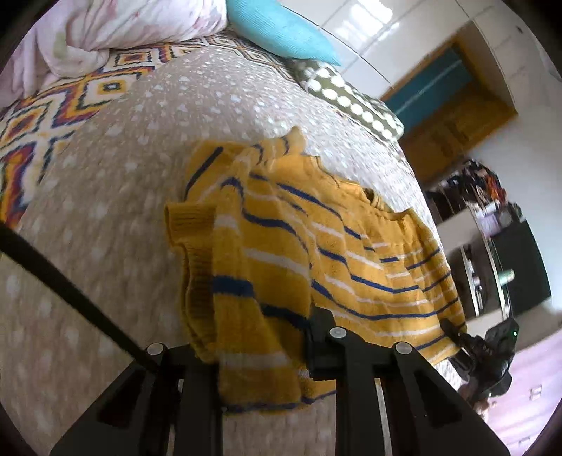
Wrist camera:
- the sweater located at (316, 253)/the spot at pixel (221, 293) closer to camera: spot at pixel (221, 293)
- closer one (the dotted pillow located at (351, 102), the bed located at (123, 182)): bed
- the spot at pixel (427, 211) or the spot at pixel (154, 289) farther away: spot at pixel (427, 211)
- closest to lens, the spot at pixel (320, 401) or the spot at pixel (430, 90): spot at pixel (320, 401)
- relative depth the spot at pixel (454, 166) wrt the spot at pixel (132, 119) (inches): 65
